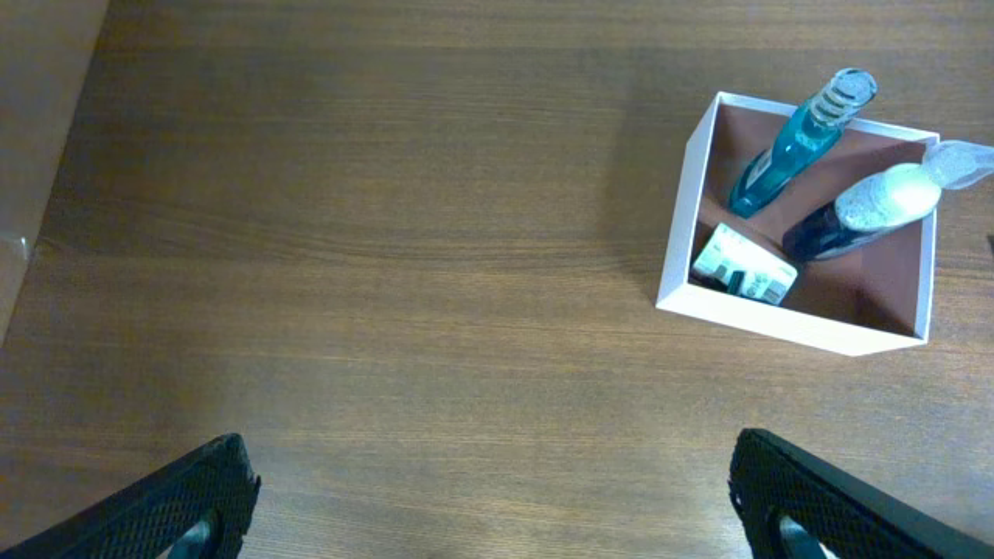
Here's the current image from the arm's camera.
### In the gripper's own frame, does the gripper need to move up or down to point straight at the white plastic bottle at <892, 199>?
down

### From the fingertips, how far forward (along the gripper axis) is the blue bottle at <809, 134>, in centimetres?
33.9

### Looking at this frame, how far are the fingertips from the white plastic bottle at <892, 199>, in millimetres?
440

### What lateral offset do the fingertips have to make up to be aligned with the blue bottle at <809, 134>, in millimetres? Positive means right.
247

